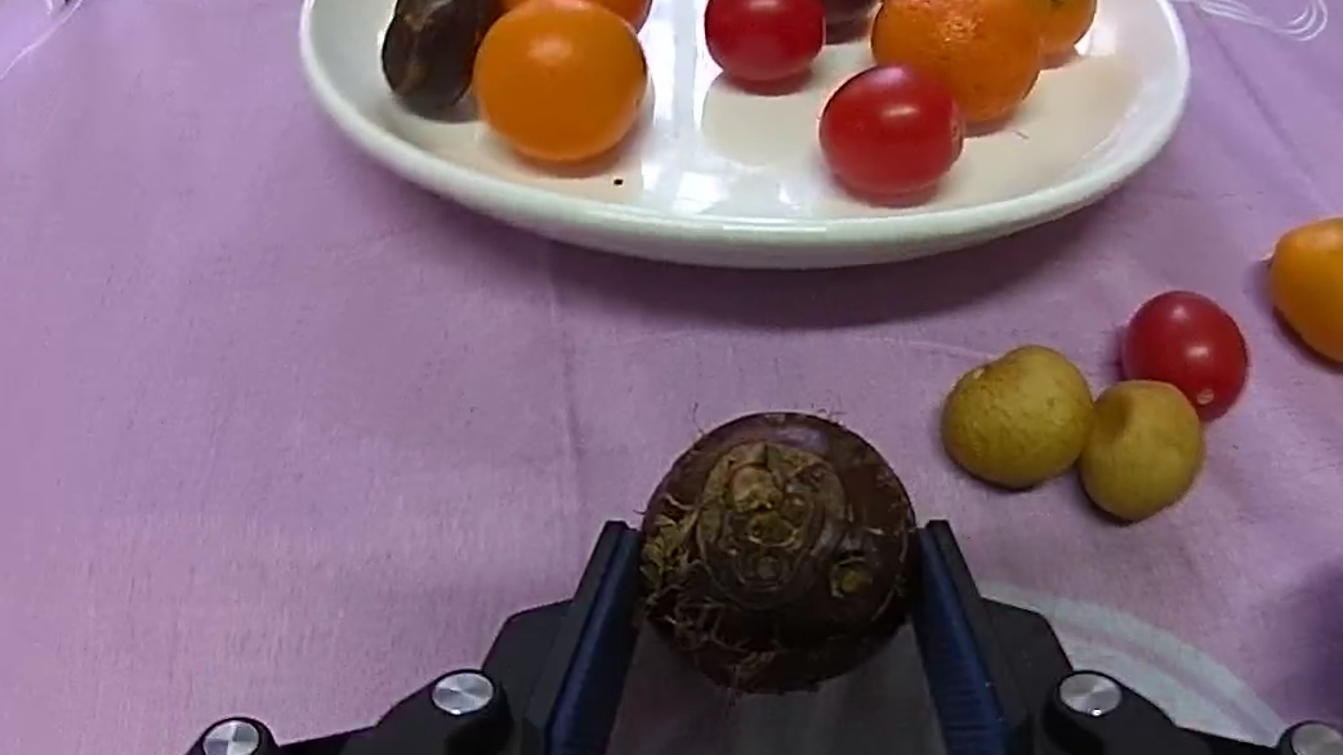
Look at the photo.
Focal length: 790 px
**Question:** To start with the rightmost of the two items in the image, which should the arm pick up, the dark brown fruit @ (781, 527) or the orange fruit @ (560, 80)?
**Answer:** the dark brown fruit

**Question:** If the dark brown fruit @ (781, 527) were moved to exactly where the orange fruit @ (560, 80) is, would it look bigger in the photo?
**Answer:** no

**Question:** Judging sizes from this photo as if everything were the same distance away, would you overestimate or underestimate the size of the orange fruit @ (560, 80) relative to the dark brown fruit @ (781, 527)?
**Answer:** underestimate

**Question:** Measuring each object's horizontal distance from the right edge of the image, which is closer, the dark brown fruit @ (781, 527) or the orange fruit @ (560, 80)?
**Answer:** the dark brown fruit

